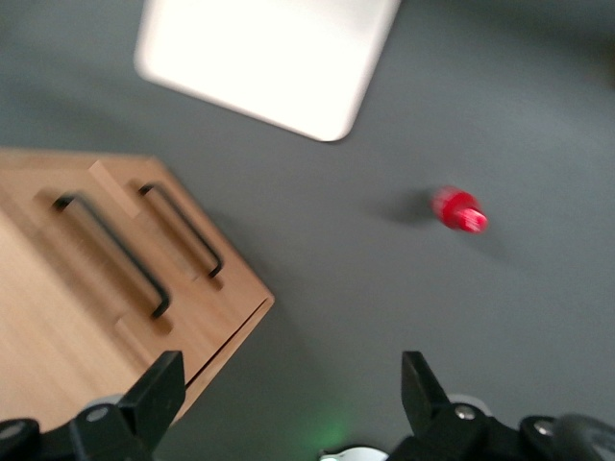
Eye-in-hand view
How much greater is the camera distance to point [381, 244] than to point [74, 203]? -> 20.8 cm
Order point [465, 445] and point [291, 19] by distance to the camera: which is closest? -> point [465, 445]
depth of point [169, 183] -> 65.1 cm
How far away from the viewer does point [418, 232] sit? -> 60.7 cm
What's the depth to point [345, 335]? -> 66.4 cm
